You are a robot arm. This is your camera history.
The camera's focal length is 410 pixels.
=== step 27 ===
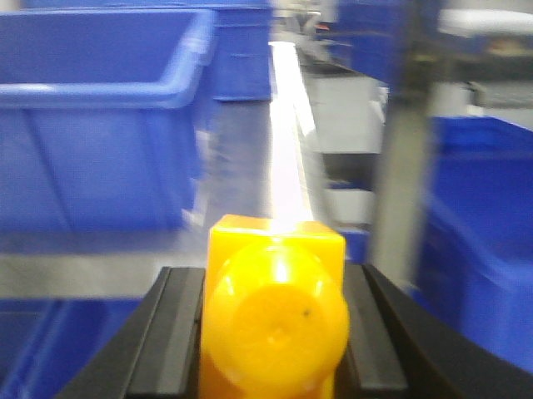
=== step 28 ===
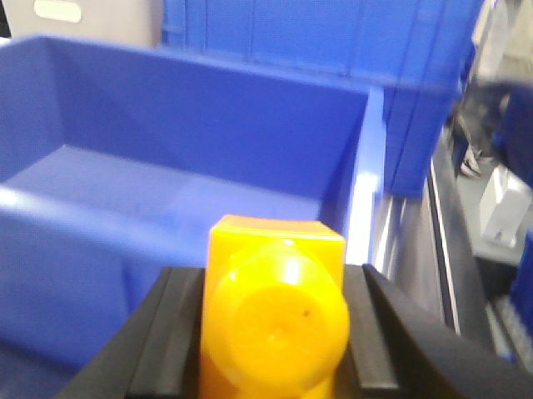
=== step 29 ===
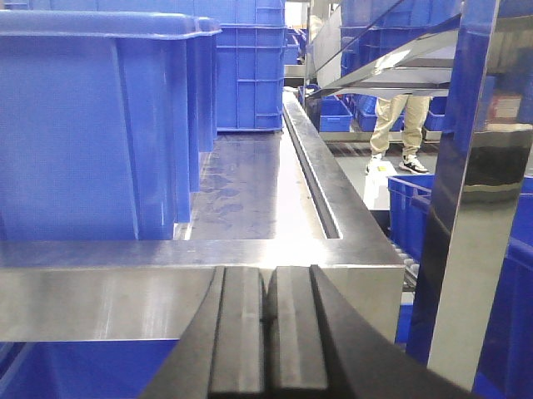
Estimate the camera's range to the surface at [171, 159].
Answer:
Around 31.2 cm.
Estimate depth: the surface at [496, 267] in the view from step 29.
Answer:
Around 26.7 cm.
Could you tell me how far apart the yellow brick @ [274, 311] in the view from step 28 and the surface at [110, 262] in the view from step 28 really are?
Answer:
Around 20.8 cm.
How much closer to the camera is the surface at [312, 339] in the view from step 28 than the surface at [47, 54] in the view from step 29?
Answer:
17.9 cm.
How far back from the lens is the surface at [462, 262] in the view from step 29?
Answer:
Around 27.4 cm.
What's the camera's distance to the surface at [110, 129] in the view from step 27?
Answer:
Around 37.5 cm.
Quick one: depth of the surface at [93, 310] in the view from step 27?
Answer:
Around 89.0 cm.
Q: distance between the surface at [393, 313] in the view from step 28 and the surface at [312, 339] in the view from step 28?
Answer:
Around 2.2 cm.
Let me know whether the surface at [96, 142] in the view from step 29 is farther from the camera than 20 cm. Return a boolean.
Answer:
True
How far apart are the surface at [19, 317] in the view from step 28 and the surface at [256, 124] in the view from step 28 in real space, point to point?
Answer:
Around 33.8 cm.
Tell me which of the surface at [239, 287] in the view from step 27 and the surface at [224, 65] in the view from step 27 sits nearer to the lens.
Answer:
The surface at [239, 287] in the view from step 27.
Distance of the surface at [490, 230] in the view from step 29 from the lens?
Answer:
Around 26.1 cm.
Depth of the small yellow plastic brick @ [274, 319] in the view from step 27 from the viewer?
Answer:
Around 8.0 cm.
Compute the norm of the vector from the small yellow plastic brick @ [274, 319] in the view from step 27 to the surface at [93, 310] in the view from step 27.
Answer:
Around 92.2 cm.
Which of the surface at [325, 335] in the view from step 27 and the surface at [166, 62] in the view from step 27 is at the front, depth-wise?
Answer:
The surface at [325, 335] in the view from step 27.
